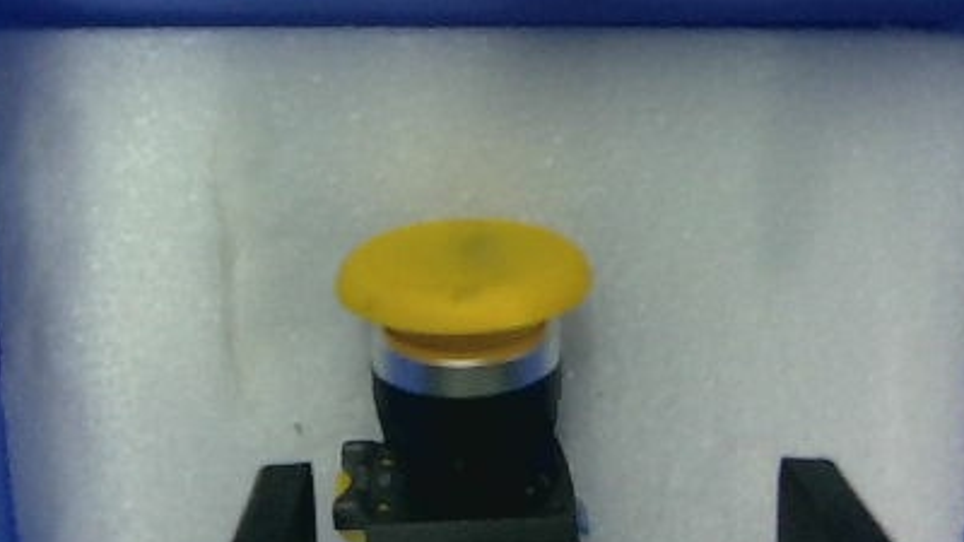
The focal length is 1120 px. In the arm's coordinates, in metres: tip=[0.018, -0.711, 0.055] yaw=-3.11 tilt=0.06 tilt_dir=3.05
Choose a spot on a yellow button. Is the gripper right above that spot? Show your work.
Yellow button: pixel (451, 278)
Where the gripper would land: (534, 490)
Offset right in the picture ≈ -0.011 m
Offset up in the picture ≈ 0.033 m
Picture right, in the arm's axes = (cos(yaw), sin(yaw)) = (cos(-3.11), sin(-3.11)) = (-1.000, -0.032)
Picture up, in the arm's axes = (-sin(yaw), cos(yaw)) = (0.032, -1.000)
Move = offset right × picture right + offset up × picture up = -0.011 × (-1.000, -0.032) + 0.033 × (0.032, -1.000) = (0.012, -0.033) m
Goal = tip + move = (0.018, -0.711) + (0.012, -0.033) = (0.030, -0.744) m
Length of the move = √(0.012² + (-0.033)²) = 0.035 m
Lined up (within 0.02 m)? 0.035 ≥ 0.02, so no
